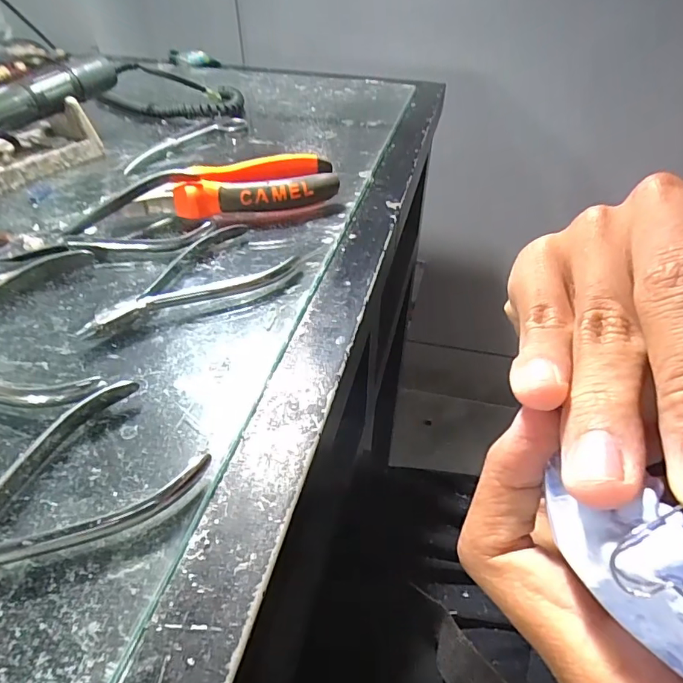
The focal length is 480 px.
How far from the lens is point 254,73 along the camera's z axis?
1.930 feet

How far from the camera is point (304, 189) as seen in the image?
1.066 ft

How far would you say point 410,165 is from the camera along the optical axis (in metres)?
0.41

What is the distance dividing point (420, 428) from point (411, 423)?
0.080 feet

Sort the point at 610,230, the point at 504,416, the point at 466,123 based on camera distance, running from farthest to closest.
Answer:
the point at 504,416, the point at 466,123, the point at 610,230

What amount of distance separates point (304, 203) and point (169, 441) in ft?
0.62

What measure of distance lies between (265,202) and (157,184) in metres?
0.07

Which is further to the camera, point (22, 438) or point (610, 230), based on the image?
point (22, 438)

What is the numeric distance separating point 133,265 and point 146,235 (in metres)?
0.04

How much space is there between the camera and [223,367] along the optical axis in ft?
0.76

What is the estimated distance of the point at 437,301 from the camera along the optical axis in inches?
40.09

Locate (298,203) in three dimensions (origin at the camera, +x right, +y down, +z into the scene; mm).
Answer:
(-29, -93, 325)

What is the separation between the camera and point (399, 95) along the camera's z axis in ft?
1.73

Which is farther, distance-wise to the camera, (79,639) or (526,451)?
(79,639)

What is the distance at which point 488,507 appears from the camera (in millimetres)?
113

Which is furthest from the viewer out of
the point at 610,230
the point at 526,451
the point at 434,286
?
the point at 434,286

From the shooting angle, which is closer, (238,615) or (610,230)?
(610,230)

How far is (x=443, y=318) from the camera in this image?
3.460 ft

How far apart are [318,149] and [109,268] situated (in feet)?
0.72

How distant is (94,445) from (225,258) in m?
0.14

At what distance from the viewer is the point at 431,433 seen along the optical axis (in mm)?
1126

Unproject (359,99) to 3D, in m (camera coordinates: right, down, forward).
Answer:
(0.019, -0.255, 0.509)

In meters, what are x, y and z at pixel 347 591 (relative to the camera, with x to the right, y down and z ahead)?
(0.004, 0.162, 0.314)
